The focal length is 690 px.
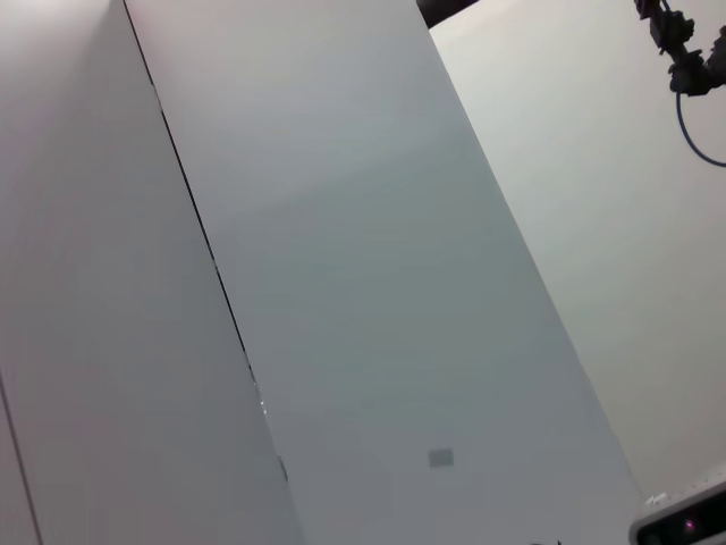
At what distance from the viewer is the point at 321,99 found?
3.156 feet

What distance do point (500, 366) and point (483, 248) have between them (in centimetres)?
14.9

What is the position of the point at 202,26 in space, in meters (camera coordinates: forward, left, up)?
(1.032, 0.227, 0.369)

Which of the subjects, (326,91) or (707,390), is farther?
(707,390)

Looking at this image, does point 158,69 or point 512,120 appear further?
point 512,120

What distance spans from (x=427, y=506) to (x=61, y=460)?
0.446m

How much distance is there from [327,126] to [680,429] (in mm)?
1494

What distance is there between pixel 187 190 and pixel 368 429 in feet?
1.412

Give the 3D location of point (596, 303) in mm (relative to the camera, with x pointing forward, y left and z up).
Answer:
(2044, -707, -82)

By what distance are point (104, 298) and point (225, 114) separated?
366mm

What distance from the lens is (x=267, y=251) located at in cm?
96.6

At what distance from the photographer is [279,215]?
0.966 metres

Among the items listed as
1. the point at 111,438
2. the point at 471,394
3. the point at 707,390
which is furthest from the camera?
the point at 707,390

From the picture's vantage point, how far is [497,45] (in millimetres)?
2262

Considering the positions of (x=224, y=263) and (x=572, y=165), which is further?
(x=572, y=165)

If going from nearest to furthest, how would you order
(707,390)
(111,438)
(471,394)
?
(111,438), (471,394), (707,390)

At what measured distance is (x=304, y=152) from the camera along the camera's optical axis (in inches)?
37.89

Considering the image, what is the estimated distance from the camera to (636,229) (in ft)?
6.670

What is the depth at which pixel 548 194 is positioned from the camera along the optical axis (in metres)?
2.132

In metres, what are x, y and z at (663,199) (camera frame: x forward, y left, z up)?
(2.022, -0.891, 0.222)

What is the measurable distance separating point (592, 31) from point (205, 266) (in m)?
1.692

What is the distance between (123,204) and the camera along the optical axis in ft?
2.829

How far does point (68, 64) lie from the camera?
88.2 cm
